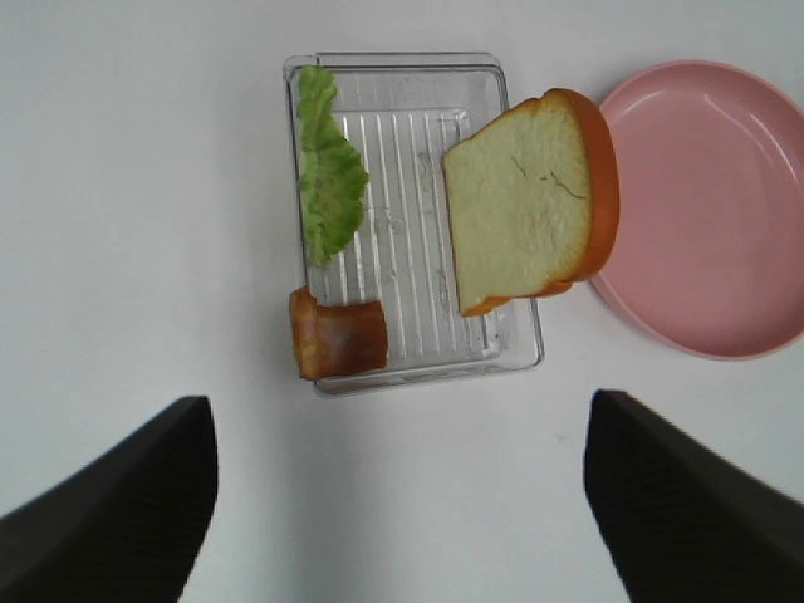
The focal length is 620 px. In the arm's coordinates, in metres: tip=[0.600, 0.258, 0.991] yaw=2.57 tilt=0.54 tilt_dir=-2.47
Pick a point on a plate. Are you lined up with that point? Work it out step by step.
Plate: pixel (716, 214)
Spot straight below the gripper: (308, 389)
Gap right in the picture: about 0.285 m
Gap up in the picture: about 0.124 m
Picture right, in the arm's axes = (cos(yaw), sin(yaw)) = (cos(2.57), sin(2.57)) = (-0.841, 0.541)
Picture up, in the arm's axes = (-sin(yaw), cos(yaw)) = (-0.541, -0.841)
Move = gap right * picture right + gap up * picture up = 0.285 * (-0.841, 0.541) + 0.124 * (-0.541, -0.841) = (-0.307, 0.050) m
Goal = tip + move = (0.600, 0.258) + (-0.307, 0.050) = (0.293, 0.308) m
Distance to move = sqrt((-0.307)^2 + 0.050^2) = 0.311 m
Lined up (within 0.02 m)? 0.311 >= 0.02, so no
